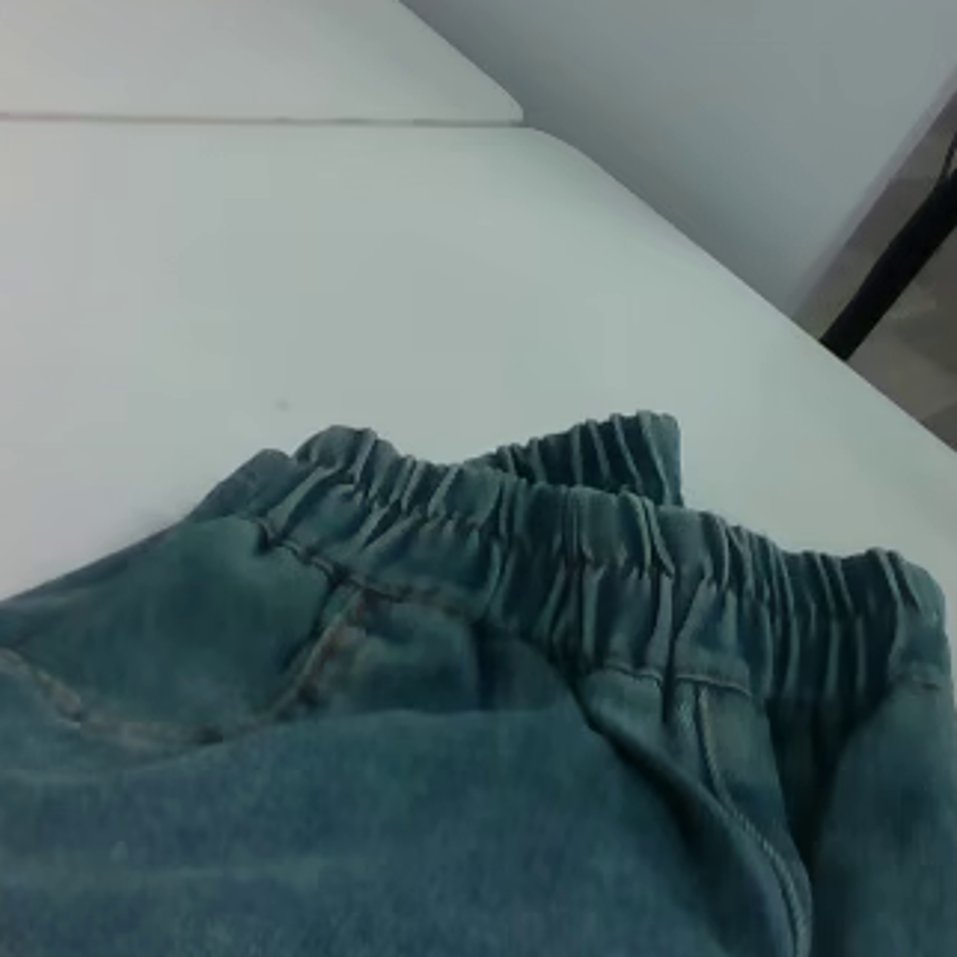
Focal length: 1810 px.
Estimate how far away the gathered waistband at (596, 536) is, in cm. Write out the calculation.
Real size ≈ 16.9 cm
Edge pixels: (246, 468), (940, 603)
Apparent size = √((940 - 246)² + (603 - 468)²) = 707 px
Distance = focal length × real size / apparent size = 1810 × 16.9 / 707 = 43.3 cm
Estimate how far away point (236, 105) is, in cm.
70.1
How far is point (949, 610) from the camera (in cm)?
68.2
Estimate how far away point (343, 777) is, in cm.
34.8
